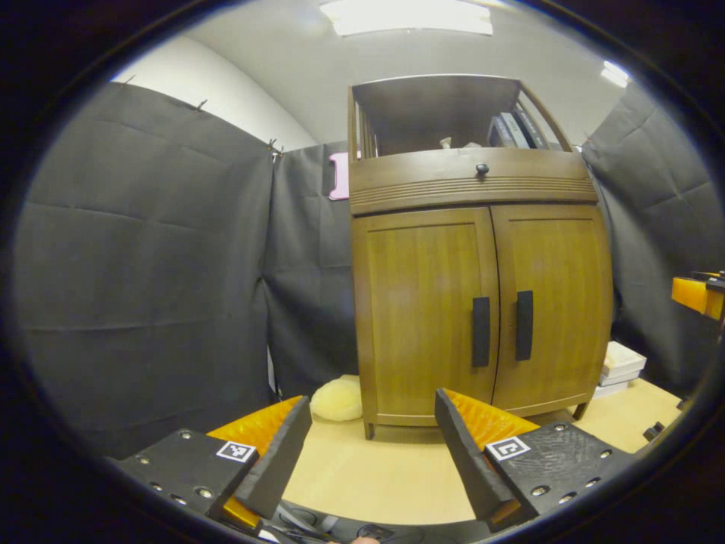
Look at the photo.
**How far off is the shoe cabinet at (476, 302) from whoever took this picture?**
Depth: 0.394 meters.

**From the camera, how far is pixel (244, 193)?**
Its depth is about 1.058 meters.

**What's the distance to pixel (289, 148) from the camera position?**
It's about 1.374 meters away.

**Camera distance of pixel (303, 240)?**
Roughly 1.125 meters from the viewpoint.

